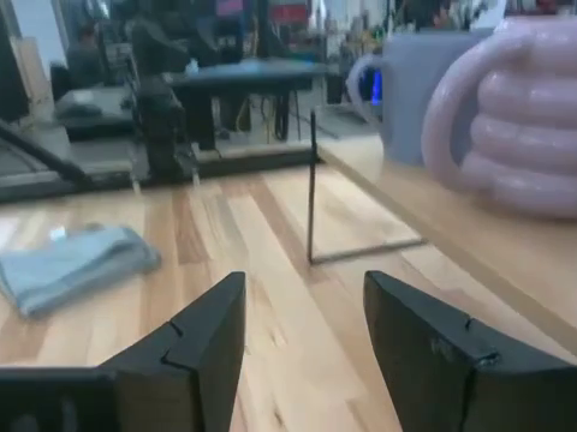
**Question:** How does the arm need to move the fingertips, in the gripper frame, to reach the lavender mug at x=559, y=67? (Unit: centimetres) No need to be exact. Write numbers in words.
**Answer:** Right by thirteen centimetres; up by six centimetres; forward by eleven centimetres.

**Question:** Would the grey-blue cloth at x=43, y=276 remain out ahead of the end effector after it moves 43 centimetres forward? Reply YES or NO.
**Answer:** NO.

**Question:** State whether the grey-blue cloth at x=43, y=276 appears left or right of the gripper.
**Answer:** Left.

